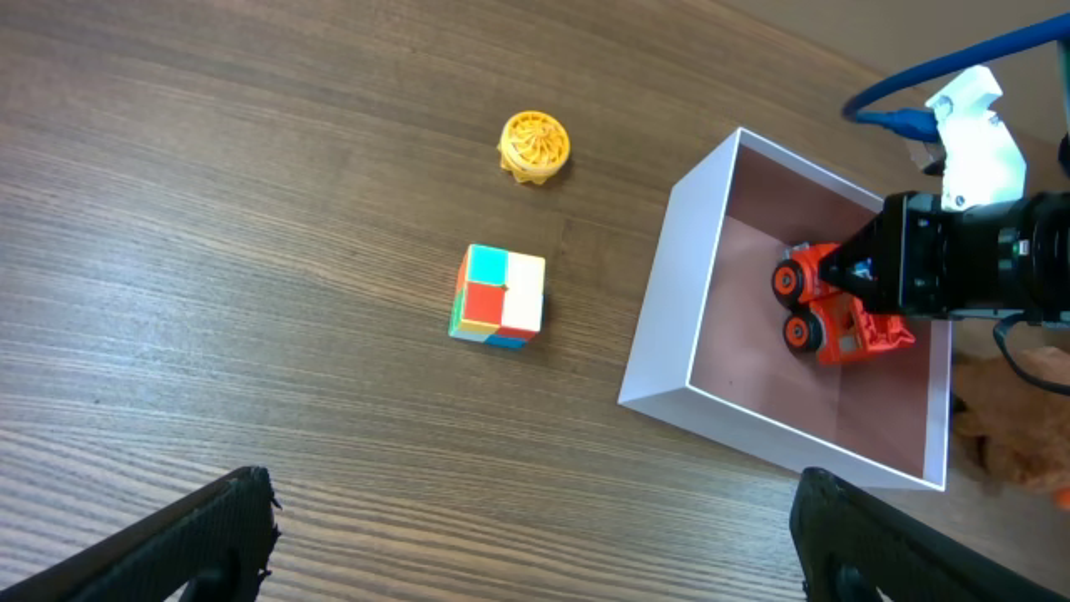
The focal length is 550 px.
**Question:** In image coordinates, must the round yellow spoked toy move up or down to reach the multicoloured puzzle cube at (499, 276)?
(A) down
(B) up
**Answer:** A

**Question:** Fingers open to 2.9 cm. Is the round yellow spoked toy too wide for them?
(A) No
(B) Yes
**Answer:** B

